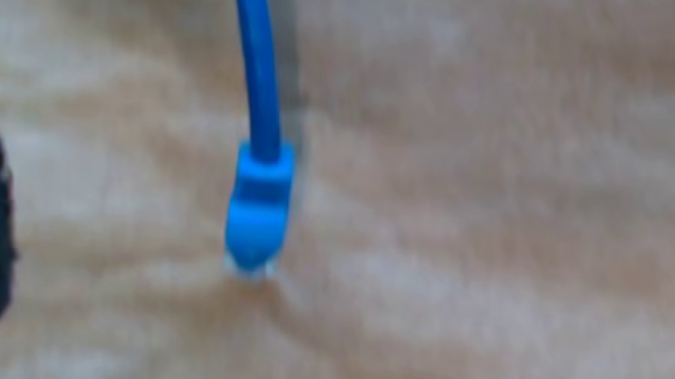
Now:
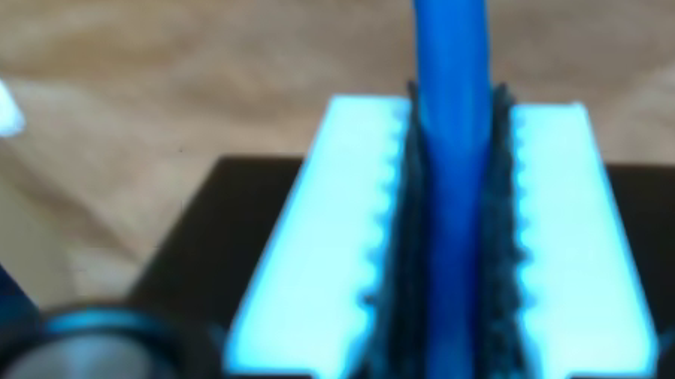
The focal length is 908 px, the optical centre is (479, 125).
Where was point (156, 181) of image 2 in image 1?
out of view
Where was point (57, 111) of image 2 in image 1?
out of view
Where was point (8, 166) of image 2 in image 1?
out of view
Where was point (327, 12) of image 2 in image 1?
out of view
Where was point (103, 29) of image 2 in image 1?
out of view
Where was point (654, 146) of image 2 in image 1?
out of view
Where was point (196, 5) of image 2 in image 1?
out of view
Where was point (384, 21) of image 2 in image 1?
out of view
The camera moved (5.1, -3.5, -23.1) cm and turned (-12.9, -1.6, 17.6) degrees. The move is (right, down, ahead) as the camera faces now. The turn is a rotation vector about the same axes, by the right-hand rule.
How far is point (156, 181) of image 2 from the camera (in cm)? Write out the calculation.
Same point in image 1: out of view, so can't triangulate
Estimated depth ≈ 43.8 cm
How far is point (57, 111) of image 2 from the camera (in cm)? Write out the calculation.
Same point in image 1: out of view, so can't triangulate
Estimated depth ≈ 40.8 cm
